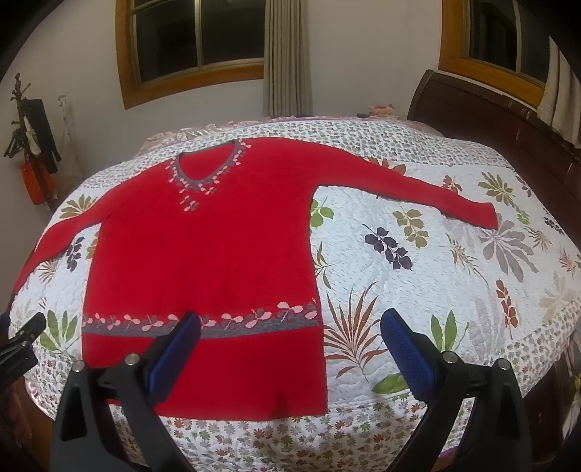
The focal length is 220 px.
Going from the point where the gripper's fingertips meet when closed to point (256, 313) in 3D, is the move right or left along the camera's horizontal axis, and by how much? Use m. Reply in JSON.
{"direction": "left", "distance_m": 0.044}

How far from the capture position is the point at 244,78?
1500 millimetres

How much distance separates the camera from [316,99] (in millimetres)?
1705

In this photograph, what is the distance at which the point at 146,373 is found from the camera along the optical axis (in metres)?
0.06

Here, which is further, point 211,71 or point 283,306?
point 211,71

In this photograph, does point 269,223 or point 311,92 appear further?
point 311,92

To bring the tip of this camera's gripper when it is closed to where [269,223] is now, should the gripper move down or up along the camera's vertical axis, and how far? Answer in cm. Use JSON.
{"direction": "up", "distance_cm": 7.3}

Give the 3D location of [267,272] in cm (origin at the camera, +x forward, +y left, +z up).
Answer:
(29.5, 3.1, -3.3)

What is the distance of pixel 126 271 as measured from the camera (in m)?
0.29

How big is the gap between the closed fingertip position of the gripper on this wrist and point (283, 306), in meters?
0.14

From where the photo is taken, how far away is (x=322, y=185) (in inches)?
15.76

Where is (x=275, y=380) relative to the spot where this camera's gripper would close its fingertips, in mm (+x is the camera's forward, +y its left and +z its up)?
(93, 19, -115)

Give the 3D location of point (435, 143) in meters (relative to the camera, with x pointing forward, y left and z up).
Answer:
(0.523, -0.441, 0.316)

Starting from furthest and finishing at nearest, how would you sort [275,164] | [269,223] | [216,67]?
[216,67] > [275,164] > [269,223]

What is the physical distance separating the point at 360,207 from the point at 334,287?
0.16m

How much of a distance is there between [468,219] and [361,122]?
0.38 metres

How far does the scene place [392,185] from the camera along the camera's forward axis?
0.41m

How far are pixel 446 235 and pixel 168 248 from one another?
18.25 inches

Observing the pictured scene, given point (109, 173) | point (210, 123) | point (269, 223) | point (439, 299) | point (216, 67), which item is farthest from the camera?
point (210, 123)

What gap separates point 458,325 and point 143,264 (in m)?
0.47

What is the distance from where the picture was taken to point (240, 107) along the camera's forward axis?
1.69 metres

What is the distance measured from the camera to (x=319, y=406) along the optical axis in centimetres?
20.8

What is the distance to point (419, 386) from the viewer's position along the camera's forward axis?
0.07m

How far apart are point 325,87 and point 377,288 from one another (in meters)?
2.02

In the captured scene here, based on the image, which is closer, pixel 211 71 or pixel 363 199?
pixel 363 199

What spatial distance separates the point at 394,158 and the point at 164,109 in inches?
82.45

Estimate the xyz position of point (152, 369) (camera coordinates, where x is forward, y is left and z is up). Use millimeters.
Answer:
(63, 52, -46)
